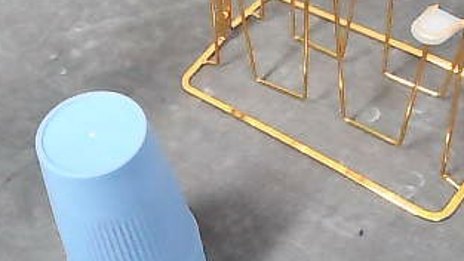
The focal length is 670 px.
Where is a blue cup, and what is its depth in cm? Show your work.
Position in the image: (129, 233)
Opposite edges: (57, 229), (182, 194)
Size in pixels = sqrt((182 - 57)**2 + (229 - 194)**2) = 130 px
Real size ~ 7.0 cm
Distance from the camera = focal length * real size / size in pixels = 670 * 7.0 / 130 = 36.1 cm
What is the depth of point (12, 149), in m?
0.528
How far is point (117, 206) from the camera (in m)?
0.330
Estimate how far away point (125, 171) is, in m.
0.316
